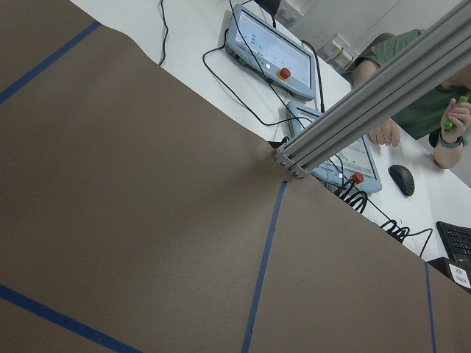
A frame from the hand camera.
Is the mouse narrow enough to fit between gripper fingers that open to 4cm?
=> no
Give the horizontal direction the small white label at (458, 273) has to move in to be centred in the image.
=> left
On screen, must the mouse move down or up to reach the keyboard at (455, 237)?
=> down
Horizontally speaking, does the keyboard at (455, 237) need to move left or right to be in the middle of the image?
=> left
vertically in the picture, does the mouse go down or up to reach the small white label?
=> down
